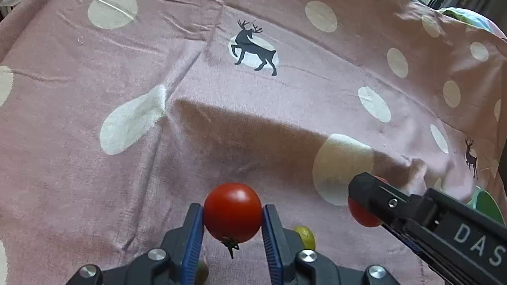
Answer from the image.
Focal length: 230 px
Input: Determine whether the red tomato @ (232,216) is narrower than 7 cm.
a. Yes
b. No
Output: a. Yes
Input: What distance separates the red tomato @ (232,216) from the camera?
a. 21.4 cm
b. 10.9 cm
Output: b. 10.9 cm
